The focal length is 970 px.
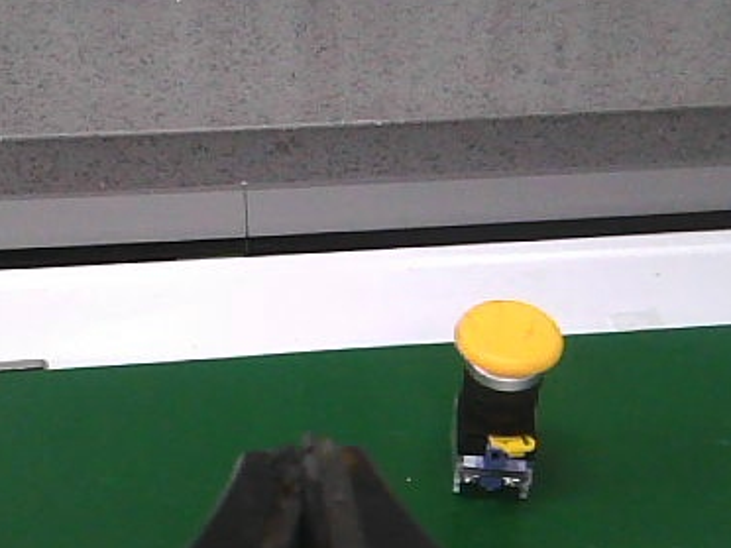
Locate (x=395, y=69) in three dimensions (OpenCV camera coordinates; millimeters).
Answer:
(19, -129, 619)

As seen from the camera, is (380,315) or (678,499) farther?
(380,315)

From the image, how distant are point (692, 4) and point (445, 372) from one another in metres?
0.40

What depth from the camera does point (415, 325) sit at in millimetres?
572

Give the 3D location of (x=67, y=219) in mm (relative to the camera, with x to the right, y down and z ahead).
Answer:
(-184, -34, 590)

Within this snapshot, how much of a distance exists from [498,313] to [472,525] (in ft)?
0.27

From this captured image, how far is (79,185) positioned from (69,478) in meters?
0.23

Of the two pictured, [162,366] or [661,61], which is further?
[661,61]

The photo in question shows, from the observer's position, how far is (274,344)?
21.83 inches

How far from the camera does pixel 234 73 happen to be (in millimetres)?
611

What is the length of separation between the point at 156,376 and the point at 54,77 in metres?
0.26

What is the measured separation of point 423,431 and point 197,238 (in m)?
0.26

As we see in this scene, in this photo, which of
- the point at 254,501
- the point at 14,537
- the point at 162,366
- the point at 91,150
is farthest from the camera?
the point at 91,150

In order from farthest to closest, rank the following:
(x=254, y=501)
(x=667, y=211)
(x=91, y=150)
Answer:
(x=667, y=211)
(x=91, y=150)
(x=254, y=501)

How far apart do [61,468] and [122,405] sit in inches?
1.61

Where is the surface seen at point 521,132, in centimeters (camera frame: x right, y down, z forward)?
(9.2, -8.4, 58.5)

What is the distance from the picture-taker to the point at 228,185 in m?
0.58

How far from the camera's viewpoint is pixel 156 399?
42.3 centimetres

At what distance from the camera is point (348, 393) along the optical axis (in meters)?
0.43

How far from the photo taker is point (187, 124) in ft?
1.84

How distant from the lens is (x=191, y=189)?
0.58 meters

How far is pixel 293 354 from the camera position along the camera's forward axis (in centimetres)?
45.0

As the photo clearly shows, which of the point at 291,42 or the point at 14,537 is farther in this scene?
the point at 291,42
